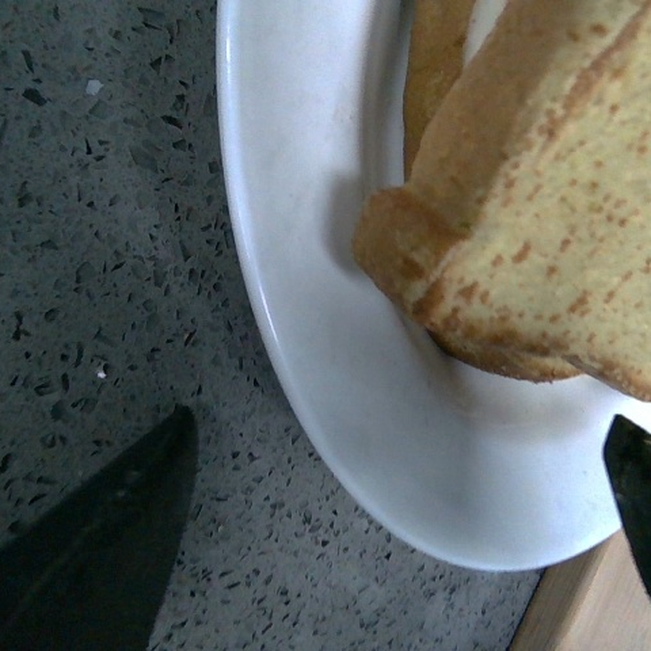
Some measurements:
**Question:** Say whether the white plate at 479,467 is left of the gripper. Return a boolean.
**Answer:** false

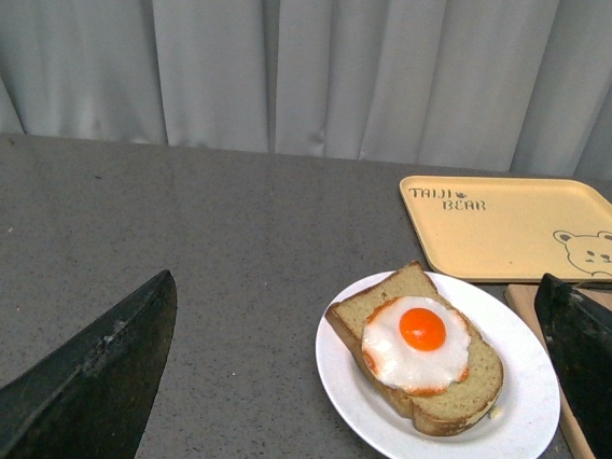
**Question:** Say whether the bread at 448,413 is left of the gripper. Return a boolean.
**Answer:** false

